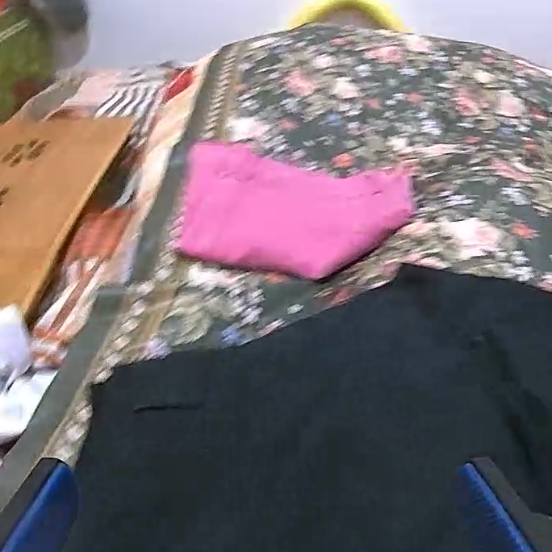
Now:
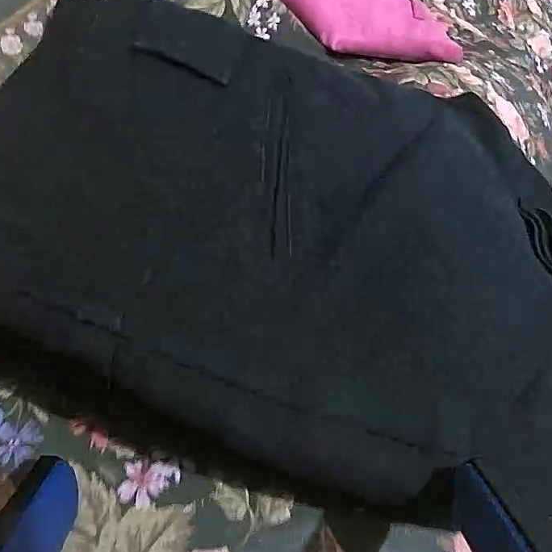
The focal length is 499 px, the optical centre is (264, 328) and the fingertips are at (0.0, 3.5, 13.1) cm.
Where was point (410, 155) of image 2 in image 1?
[334, 379]
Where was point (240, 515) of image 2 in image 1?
out of view
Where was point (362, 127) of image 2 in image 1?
[297, 376]
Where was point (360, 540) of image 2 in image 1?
out of view
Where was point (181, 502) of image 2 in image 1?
out of view
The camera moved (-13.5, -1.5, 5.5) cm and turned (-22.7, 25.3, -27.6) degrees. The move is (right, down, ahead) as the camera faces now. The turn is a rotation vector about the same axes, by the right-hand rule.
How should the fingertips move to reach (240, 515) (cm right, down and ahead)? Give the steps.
Match in image 1: out of view, so can't triangulate
Depth ≈ 11.8 cm
Right of the camera ≈ -0.6 cm
Down from the camera ≈ 4.6 cm
From the fingertips = (right, down, depth) - fingertips = (-0.6, 4.6, 11.8) - (0.0, 3.5, 13.1) = (-0.6, 1.1, -1.3) cm
Between the fingers? yes
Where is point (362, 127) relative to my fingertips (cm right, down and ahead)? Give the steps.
Match in image 1: (297, 376)
Lens distortion: large, but it has little effect on this depth
With the camera's turn undone = (297, 376) rotated by (22.7, -25.3, 27.6) degrees = (92, 127)
Shift in x = 92 - 362 = -270 px
Pixels from centre = 92 - 264 = -172 px
Depth = (focal length * move right - pixels from centre * move ahead) / shift = (499 * (-13.5) - (-172) * 5.5) / (-270) = (-6736.5 - (-946)) / (-270) = -5790.5 / (-270) = 21.4 cm
Right of the camera ≈ 4.5 cm
Down from the camera ≈ -9.3 cm
From the fingertips = (right, down, depth) - fingertips = (4.5, -9.3, 21.4) - (0.0, 3.5, 13.1) = (4.5, -12.8, 8.3) cm
Between the fingers? no
